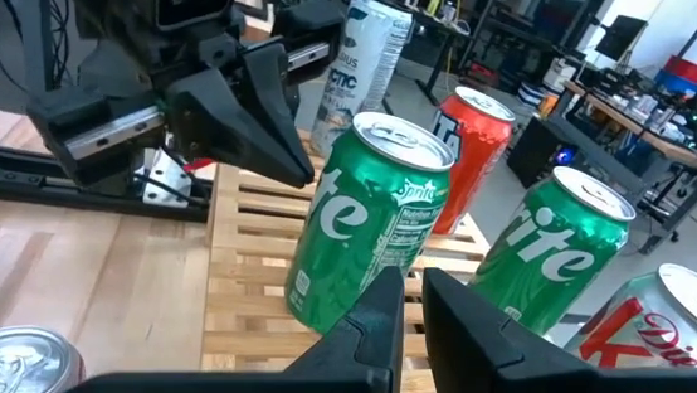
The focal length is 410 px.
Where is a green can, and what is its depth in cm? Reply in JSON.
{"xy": [565, 234], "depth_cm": 23.3}
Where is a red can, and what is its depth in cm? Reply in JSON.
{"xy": [473, 125], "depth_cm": 31.2}
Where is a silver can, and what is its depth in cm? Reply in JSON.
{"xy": [671, 321], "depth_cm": 16.9}
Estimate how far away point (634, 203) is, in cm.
276.2
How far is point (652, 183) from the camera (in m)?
2.724
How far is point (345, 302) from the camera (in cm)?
22.5
